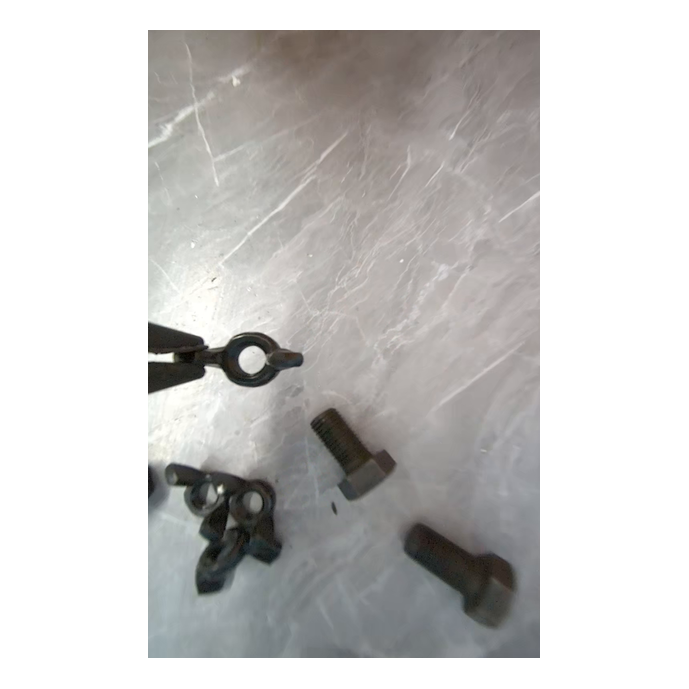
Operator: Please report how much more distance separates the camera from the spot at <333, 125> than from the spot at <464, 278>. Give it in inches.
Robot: about 1.3 in
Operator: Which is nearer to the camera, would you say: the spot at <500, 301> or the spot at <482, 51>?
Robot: the spot at <500, 301>
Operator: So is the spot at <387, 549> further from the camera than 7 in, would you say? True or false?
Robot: false
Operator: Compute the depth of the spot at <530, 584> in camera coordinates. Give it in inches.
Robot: about 4.7 in
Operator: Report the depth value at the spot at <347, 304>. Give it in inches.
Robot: about 6.3 in
